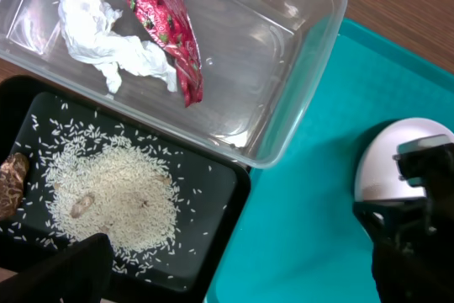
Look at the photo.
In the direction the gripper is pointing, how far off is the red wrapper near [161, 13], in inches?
~9.6 inches
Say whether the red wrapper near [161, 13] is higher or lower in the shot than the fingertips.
Higher
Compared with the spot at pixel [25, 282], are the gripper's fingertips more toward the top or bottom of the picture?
Top
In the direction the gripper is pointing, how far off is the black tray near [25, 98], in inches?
~8.5 inches
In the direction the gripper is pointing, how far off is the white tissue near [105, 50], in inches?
~8.5 inches
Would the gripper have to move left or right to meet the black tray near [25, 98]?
Left
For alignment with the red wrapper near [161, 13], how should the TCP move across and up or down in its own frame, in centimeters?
Left by 8.6 centimeters, up by 7.7 centimeters
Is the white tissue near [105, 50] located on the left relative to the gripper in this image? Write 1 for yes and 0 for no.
1
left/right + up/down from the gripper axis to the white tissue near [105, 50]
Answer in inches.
Left by 5.4 inches, up by 1.8 inches
